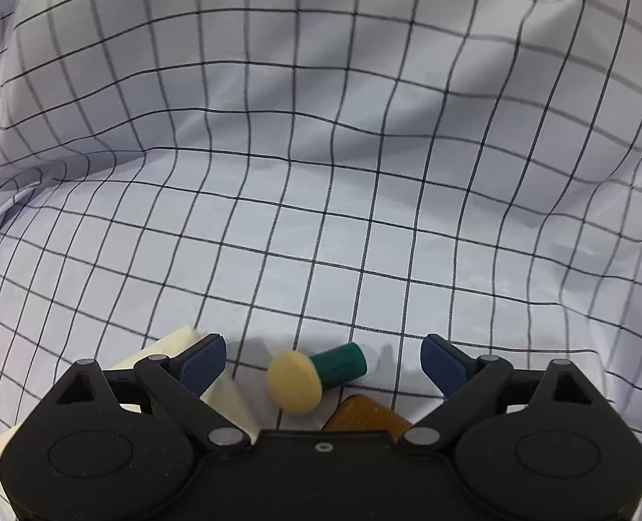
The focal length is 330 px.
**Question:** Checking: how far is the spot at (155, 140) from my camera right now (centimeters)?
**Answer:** Roughly 27 centimeters.

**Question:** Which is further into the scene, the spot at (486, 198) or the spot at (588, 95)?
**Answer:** The spot at (486, 198).

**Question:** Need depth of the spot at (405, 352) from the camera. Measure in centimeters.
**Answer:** Roughly 22 centimeters.

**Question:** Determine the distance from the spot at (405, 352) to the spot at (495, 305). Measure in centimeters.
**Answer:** Roughly 9 centimeters.

